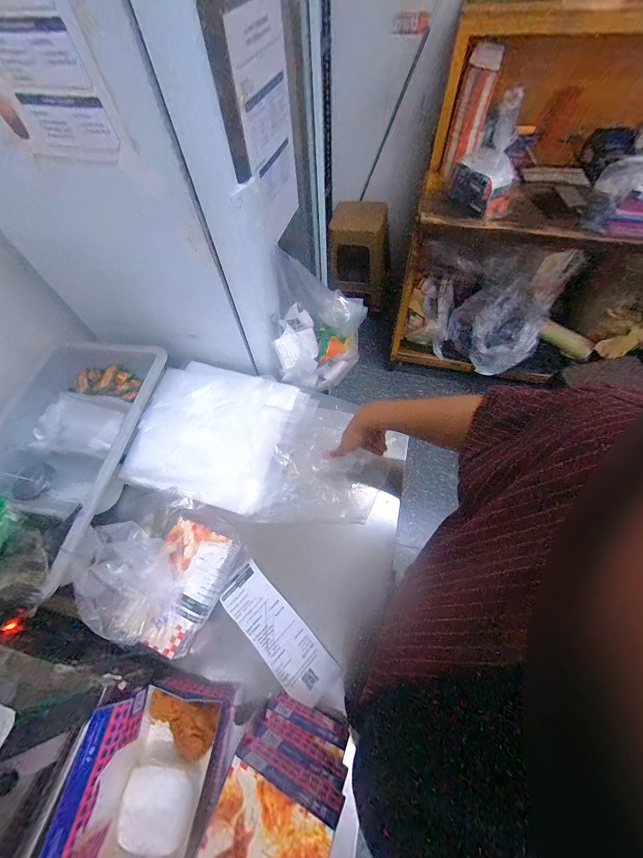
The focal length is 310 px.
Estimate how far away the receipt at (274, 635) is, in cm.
49.3
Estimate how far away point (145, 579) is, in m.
0.399
